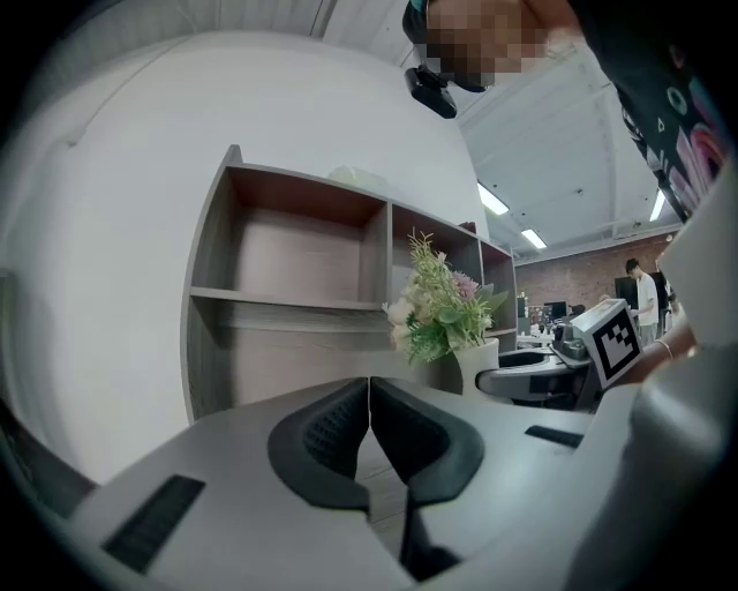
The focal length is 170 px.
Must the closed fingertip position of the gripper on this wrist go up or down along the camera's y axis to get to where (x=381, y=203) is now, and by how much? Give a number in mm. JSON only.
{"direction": "up", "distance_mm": 239}

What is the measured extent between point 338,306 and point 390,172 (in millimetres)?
478

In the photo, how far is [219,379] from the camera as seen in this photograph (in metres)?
0.278

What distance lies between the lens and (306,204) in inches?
13.27

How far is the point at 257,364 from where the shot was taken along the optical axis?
0.319m

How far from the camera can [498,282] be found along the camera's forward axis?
62.5 centimetres

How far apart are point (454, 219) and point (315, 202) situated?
55.0 centimetres

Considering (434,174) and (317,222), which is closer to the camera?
(317,222)

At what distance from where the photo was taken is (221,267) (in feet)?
0.928

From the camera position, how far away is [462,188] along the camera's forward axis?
68.1 cm

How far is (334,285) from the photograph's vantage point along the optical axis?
407 mm

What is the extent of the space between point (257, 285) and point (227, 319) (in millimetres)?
94

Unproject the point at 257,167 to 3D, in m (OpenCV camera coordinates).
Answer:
(-0.186, -0.211, 0.222)

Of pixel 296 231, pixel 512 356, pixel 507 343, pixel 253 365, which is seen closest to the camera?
pixel 512 356

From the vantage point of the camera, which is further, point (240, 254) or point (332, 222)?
point (332, 222)

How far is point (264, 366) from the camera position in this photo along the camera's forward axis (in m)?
0.325

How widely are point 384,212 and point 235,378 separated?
47.0 cm

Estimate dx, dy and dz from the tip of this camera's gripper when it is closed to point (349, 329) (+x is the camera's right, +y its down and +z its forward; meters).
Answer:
(-0.054, 0.030, 0.297)

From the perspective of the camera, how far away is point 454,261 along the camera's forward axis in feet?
1.758

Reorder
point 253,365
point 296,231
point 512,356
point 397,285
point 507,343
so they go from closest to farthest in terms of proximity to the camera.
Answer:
1. point 512,356
2. point 253,365
3. point 296,231
4. point 397,285
5. point 507,343

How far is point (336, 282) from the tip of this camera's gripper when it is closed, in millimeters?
323

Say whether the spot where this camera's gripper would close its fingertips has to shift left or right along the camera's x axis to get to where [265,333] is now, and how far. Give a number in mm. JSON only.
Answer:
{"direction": "left", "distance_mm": 226}

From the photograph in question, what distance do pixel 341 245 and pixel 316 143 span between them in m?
0.309

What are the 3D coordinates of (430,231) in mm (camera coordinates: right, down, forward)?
(165, -171, 442)

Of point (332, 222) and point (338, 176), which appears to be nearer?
point (338, 176)

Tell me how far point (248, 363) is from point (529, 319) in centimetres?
308.6

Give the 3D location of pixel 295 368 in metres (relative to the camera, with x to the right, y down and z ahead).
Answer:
(-0.163, 0.165, 0.352)
